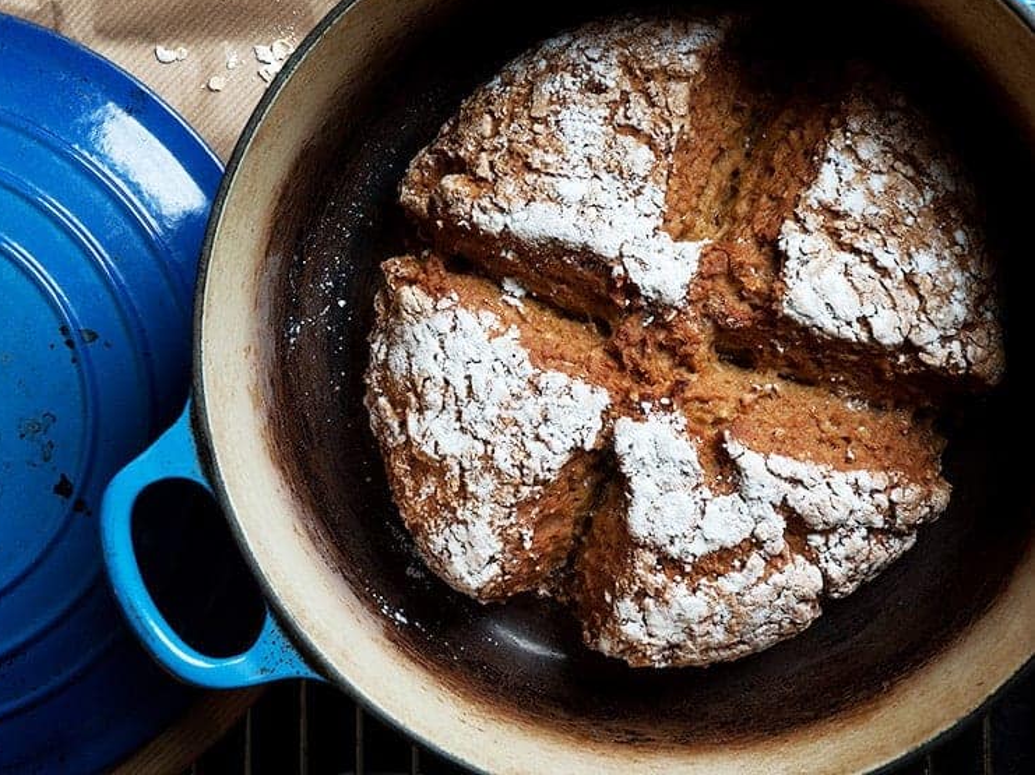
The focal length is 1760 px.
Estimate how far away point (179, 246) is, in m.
0.62
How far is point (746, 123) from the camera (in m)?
0.59
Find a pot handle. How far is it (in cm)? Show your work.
Pixel: (138, 596)
Opposite edges: (127, 465), (233, 686)
Size in pixels = √((233 − 127)² + (686 − 465)²) = 245 px
Actual size ≈ 7.6 cm
Distance = focal length × actual size / size in pixels = 1760 × 7.6 / 245 = 54.6 cm
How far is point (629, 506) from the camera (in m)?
0.57
